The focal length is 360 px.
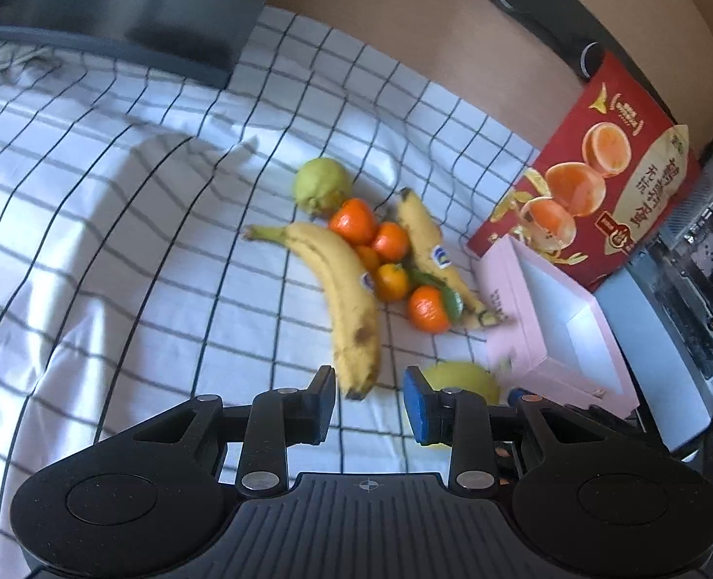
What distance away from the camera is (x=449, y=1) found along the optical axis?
32.7 centimetres

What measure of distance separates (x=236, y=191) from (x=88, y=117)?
0.550ft

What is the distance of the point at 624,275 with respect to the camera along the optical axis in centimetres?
50.4

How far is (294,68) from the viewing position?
1.153ft

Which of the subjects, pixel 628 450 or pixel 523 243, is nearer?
pixel 628 450

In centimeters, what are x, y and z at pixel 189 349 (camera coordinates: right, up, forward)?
(-10.5, -3.8, 21.0)

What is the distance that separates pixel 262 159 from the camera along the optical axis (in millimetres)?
360

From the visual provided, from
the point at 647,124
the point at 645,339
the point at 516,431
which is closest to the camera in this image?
the point at 516,431

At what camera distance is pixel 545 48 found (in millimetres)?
358

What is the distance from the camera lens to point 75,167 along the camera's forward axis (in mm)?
200

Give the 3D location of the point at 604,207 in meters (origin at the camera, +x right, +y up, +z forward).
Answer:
(0.336, 0.110, 0.402)

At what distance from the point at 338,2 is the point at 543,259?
0.414 meters

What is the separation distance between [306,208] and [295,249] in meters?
0.057

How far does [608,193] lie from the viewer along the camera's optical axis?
1.274 feet

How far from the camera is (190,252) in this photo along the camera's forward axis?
0.853 feet

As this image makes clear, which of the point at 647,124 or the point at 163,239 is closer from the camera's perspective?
the point at 163,239

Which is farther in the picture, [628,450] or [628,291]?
[628,291]

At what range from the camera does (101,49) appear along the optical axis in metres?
0.224

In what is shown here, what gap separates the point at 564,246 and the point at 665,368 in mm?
251

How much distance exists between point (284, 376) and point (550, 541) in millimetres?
206

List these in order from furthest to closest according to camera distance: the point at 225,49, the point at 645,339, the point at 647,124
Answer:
the point at 645,339, the point at 647,124, the point at 225,49

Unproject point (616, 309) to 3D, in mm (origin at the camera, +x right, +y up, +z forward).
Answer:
(438, -35, 501)

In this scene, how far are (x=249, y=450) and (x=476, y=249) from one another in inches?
18.65
